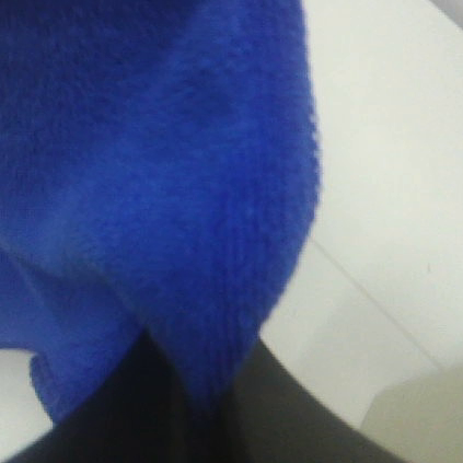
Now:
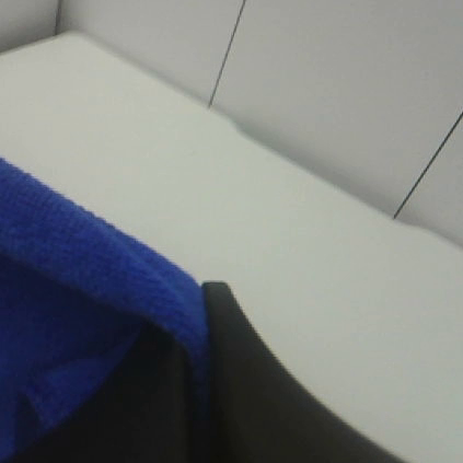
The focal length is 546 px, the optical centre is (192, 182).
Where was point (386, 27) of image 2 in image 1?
out of view
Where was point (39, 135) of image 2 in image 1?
out of view
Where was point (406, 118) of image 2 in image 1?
out of view
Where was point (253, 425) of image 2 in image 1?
on the gripper
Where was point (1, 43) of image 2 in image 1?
out of view
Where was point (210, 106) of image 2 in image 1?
out of view
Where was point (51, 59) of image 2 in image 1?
out of view
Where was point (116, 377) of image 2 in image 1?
on the gripper
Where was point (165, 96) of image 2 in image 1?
out of view
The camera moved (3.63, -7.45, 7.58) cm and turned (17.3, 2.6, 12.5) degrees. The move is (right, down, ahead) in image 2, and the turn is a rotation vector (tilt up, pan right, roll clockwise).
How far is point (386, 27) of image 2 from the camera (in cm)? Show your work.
In image 1: out of view, so can't triangulate
Depth by eye ≈ 64.5 cm
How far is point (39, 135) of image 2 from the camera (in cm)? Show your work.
In image 1: out of view, so can't triangulate
Depth by eye ≈ 67.3 cm
